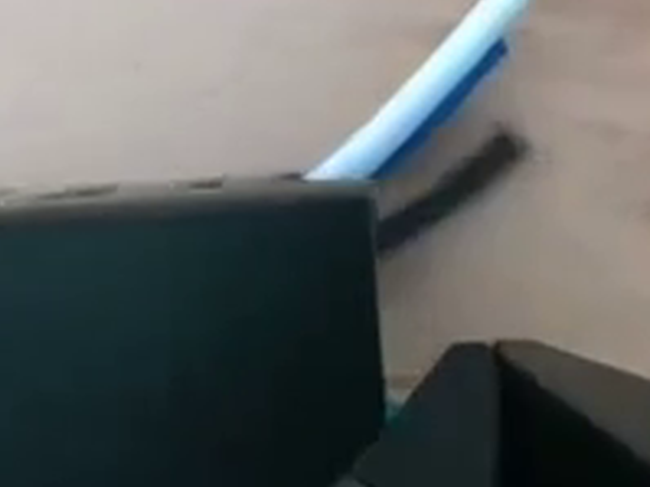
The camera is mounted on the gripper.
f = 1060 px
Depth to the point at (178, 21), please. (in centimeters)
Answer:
I'd estimate 14.1 cm.
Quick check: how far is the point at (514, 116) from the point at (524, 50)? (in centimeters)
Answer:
They're about 0.9 cm apart.
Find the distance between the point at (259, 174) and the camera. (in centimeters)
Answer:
It's about 14.3 cm away.
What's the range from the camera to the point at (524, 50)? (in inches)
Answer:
Estimated at 5.4 in.
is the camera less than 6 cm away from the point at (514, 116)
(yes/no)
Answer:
no
